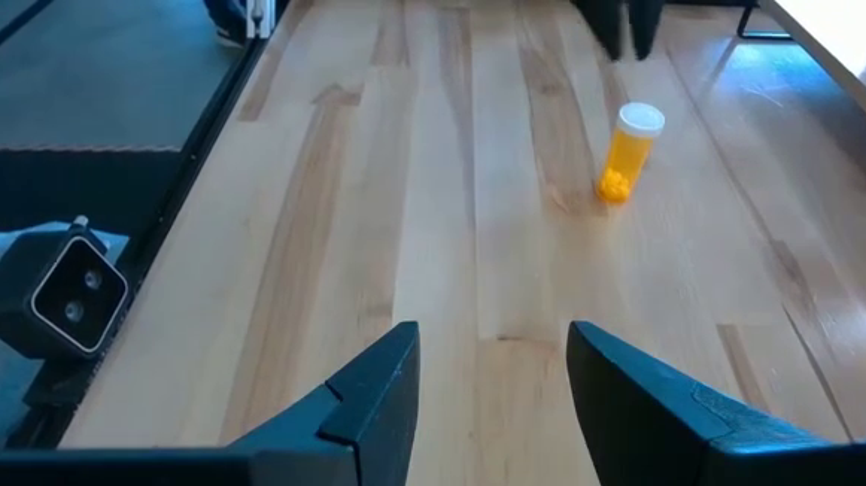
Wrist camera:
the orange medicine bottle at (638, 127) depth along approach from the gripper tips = 19.0 cm
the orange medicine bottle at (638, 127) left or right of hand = right
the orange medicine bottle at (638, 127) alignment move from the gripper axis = right by 9.0 cm and up by 3.5 cm
